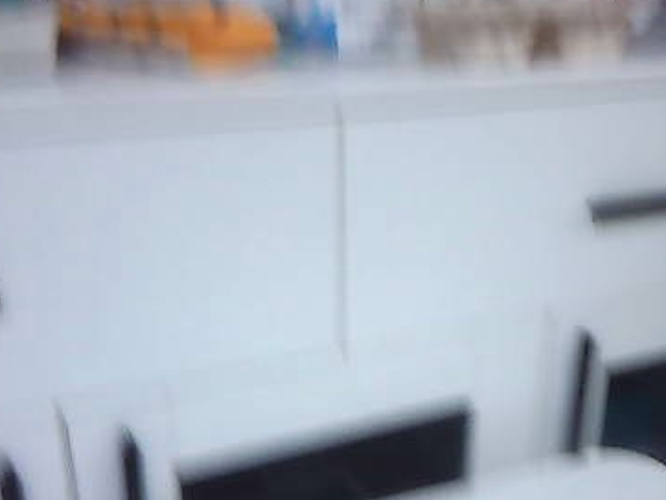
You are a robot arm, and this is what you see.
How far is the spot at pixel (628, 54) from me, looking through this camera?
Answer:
706 millimeters.
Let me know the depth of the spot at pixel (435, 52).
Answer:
642 millimeters.
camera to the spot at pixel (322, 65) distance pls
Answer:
608 millimeters.
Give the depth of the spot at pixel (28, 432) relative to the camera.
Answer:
554 millimeters.
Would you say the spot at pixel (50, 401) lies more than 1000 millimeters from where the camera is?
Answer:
No.
